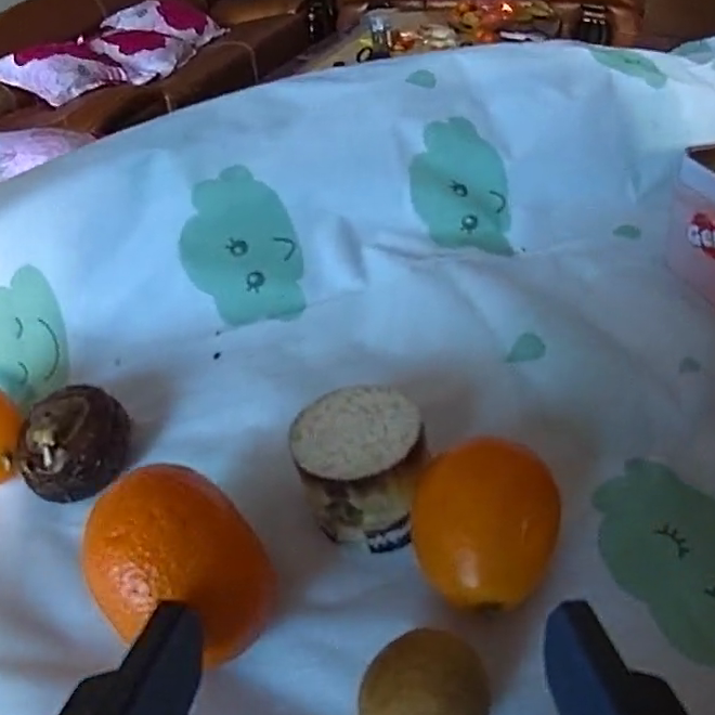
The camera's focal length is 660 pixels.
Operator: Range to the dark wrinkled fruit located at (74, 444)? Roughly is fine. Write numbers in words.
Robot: Seven inches.
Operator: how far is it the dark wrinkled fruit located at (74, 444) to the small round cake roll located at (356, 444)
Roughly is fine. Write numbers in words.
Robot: Three inches.
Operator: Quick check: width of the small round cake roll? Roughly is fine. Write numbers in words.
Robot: One inch.
